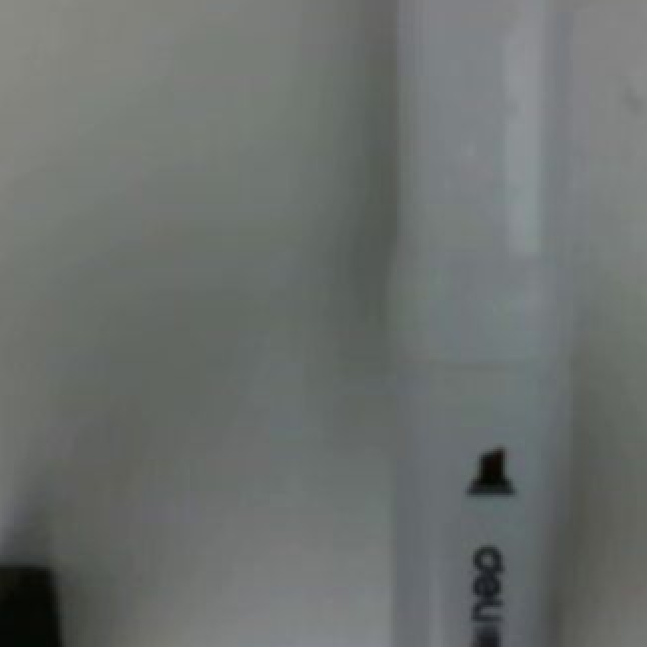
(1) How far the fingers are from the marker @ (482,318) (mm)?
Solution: 39 millimeters
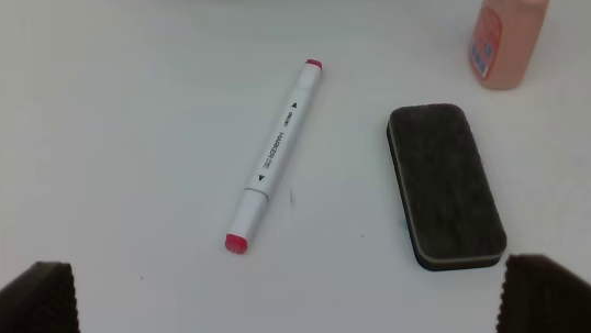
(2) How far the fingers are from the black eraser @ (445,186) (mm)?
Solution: 319 millimeters
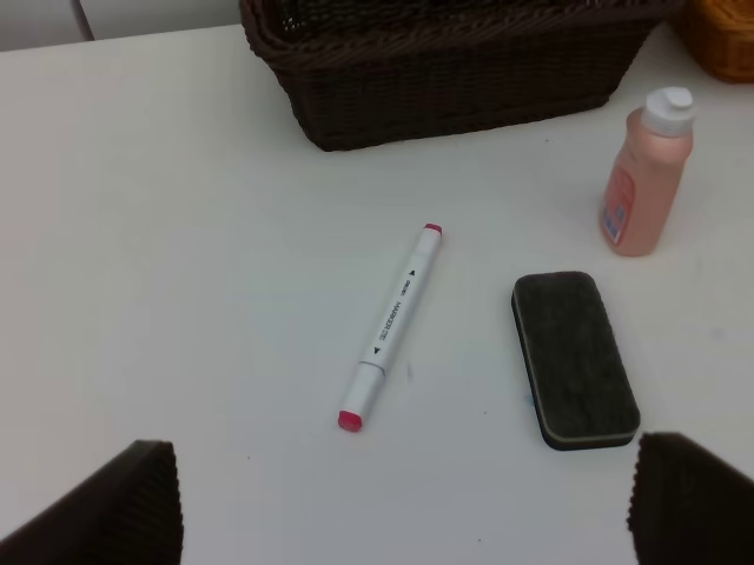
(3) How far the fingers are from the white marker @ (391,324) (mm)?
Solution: 327 millimeters
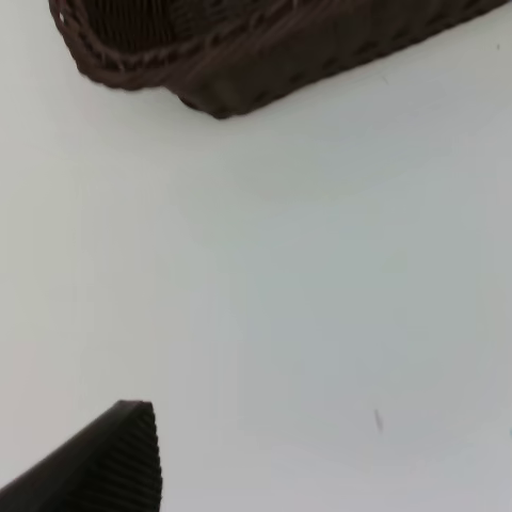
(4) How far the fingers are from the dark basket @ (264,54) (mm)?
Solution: 220 millimeters
